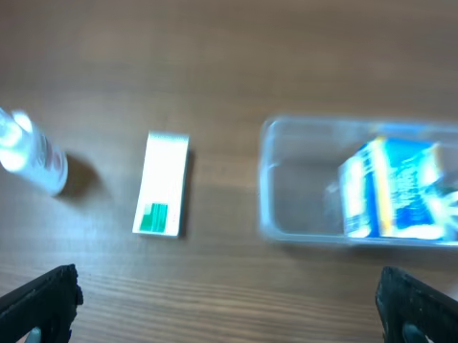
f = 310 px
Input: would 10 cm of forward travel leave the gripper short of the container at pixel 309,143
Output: yes
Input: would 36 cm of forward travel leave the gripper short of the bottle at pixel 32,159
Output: no
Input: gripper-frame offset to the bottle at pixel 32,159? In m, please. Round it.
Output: 0.20 m to the left, then 0.06 m down, then 0.22 m forward
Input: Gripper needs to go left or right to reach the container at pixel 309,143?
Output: right
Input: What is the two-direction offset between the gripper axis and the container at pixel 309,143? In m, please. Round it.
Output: 0.10 m to the right, then 0.06 m down
